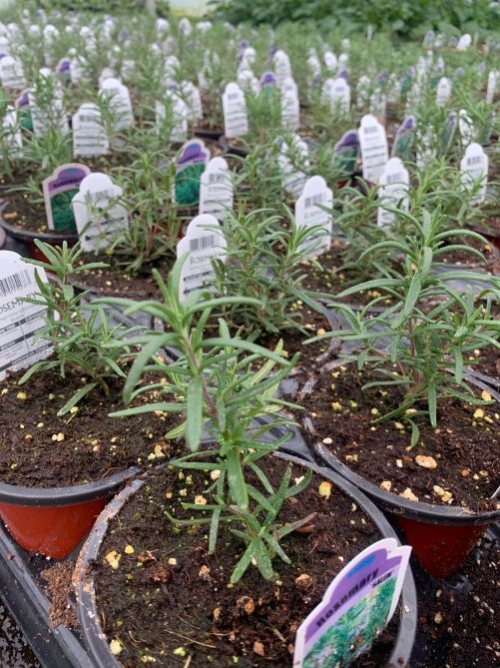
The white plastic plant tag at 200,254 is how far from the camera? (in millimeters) 709
